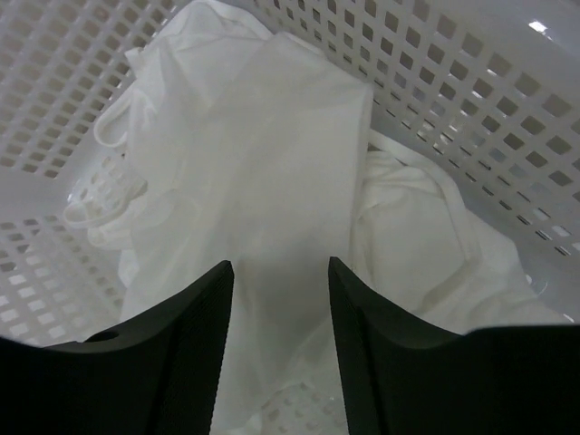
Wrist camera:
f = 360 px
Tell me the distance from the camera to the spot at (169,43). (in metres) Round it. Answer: Depth: 0.24 meters.
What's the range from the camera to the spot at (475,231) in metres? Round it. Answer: Somewhere near 0.17 meters.
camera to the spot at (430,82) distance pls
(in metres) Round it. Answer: I'd estimate 0.14 meters.
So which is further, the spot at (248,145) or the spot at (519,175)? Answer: The spot at (248,145) lies farther out.
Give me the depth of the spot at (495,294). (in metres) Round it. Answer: Roughly 0.17 meters from the viewpoint.
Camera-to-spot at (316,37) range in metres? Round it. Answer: Somewhere near 0.19 meters.
